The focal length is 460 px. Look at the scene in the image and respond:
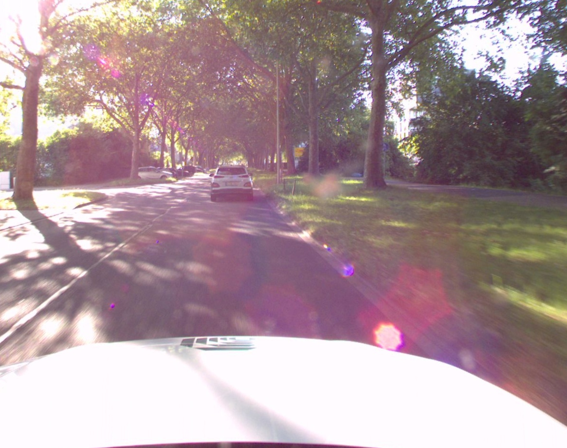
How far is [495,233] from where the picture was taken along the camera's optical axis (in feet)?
28.1

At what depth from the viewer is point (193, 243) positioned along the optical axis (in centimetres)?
880

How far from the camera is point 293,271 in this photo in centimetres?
677

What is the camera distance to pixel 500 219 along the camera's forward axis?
10209 mm

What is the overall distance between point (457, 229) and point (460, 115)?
1873 centimetres

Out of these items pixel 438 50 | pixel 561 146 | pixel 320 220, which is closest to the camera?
pixel 320 220

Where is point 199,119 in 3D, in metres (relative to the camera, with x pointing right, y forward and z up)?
(-14.13, 73.97, 16.94)

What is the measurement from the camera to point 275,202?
17374 millimetres

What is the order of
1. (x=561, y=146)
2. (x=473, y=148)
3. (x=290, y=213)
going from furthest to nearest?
(x=473, y=148) > (x=561, y=146) > (x=290, y=213)

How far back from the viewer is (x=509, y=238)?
7779 millimetres

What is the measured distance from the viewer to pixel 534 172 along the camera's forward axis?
25.1 metres

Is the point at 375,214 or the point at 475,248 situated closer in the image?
the point at 475,248

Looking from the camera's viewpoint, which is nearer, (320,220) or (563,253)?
(563,253)

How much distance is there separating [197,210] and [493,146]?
16.5 metres

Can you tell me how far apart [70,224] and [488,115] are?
20916 mm

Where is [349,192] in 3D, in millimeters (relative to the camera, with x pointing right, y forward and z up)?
(2528, 19434, 1321)

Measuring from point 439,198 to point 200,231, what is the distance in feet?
27.1

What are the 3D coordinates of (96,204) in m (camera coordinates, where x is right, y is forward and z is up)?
(-7.74, 18.13, 0.75)

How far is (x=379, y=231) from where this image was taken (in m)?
9.29

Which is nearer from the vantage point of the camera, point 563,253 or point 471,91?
point 563,253

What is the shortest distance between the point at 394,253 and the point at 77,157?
4000 cm

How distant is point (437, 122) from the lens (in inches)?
1066

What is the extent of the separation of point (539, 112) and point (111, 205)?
1617 cm
